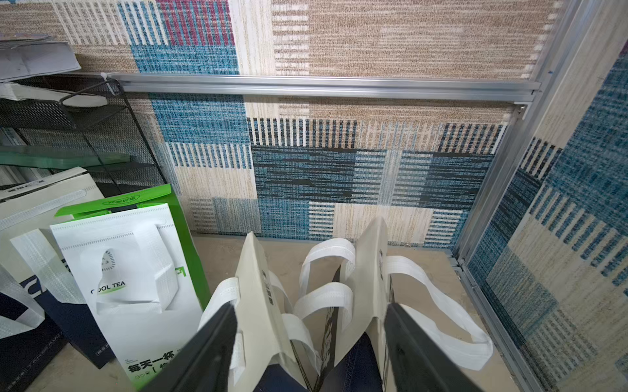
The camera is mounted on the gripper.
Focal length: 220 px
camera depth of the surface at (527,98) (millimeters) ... 398
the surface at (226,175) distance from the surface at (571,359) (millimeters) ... 737
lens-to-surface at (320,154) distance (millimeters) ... 528
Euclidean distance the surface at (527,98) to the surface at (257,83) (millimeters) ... 494
